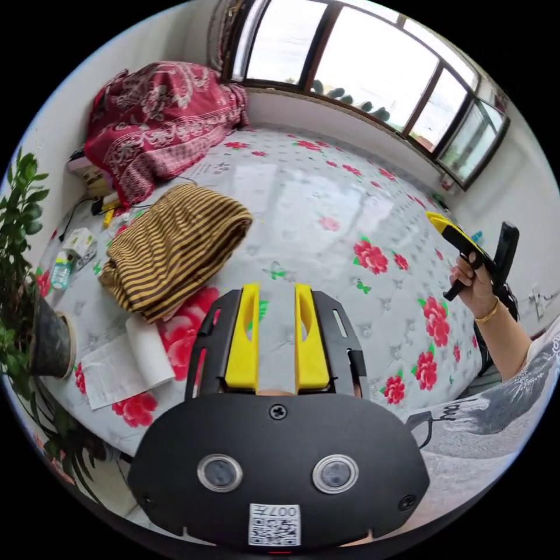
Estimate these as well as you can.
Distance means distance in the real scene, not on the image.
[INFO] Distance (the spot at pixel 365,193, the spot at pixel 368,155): 97 centimetres.
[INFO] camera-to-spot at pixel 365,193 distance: 71 centimetres.
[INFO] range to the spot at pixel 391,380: 31 centimetres.
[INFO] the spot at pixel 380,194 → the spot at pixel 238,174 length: 77 centimetres.
